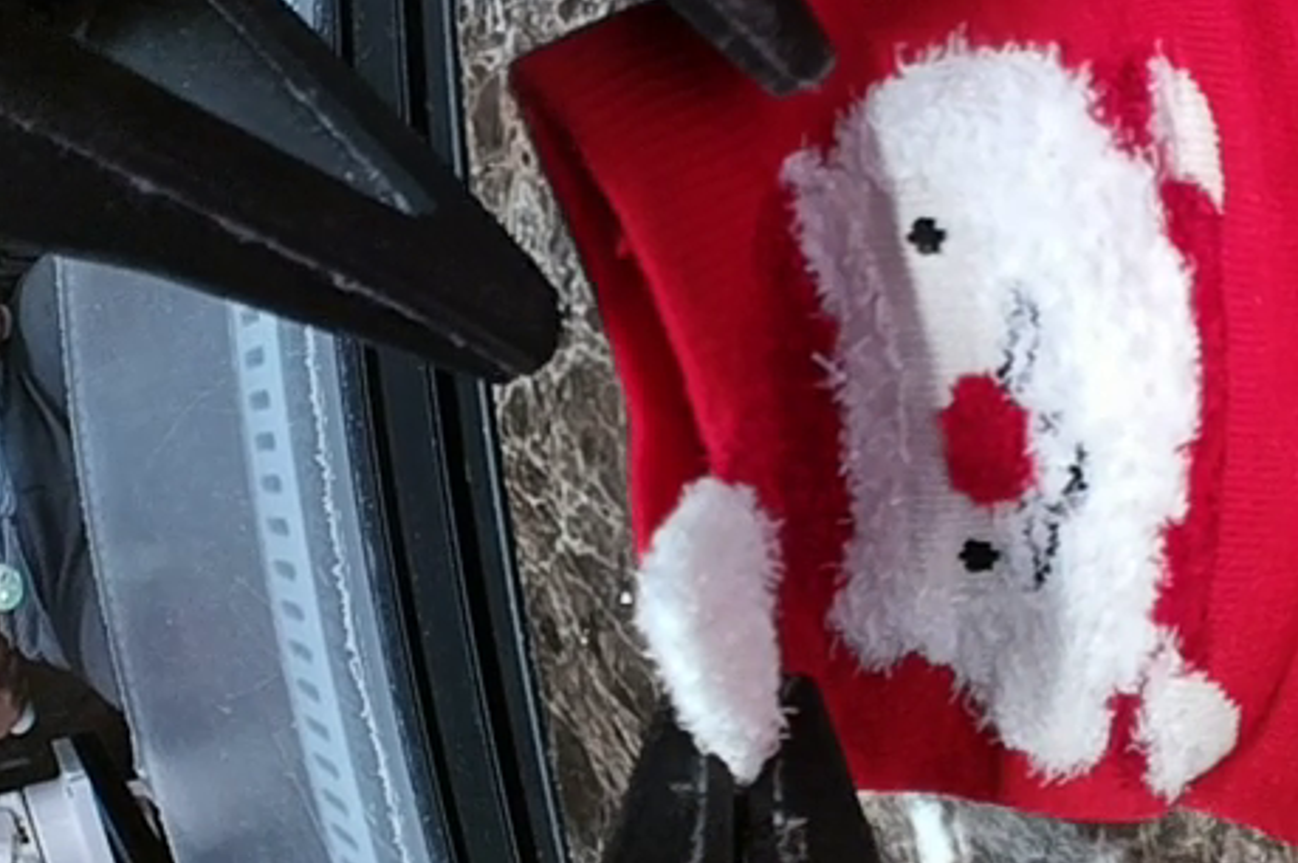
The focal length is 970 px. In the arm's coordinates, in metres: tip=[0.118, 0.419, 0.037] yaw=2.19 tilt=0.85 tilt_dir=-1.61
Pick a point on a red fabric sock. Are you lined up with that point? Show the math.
Red fabric sock: pixel (1141, 373)
Going straight down, the gripper lands at: (842, 666)
Gap right in the image ≈ 0.026 m
Gap up in the image ≈ 0.031 m
Image right, in the arm's axes = (cos(yaw), sin(yaw)) = (cos(2.19), sin(2.19)) = (-0.580, 0.814)
Image up, in the arm's axes = (-sin(yaw), cos(yaw)) = (-0.814, -0.580)
Move = gap right × image right + gap up × image up = 0.026 × (-0.580, 0.814) + 0.031 × (-0.814, -0.580) = (-0.040, 0.003) m
Goal = tip + move = (0.118, 0.419) + (-0.040, 0.003) = (0.078, 0.422) m
Distance to move = √((-0.040)² + 0.003²) = 0.040 m
Lined up (within 0.02 m)? 0.040 ≥ 0.02, so no
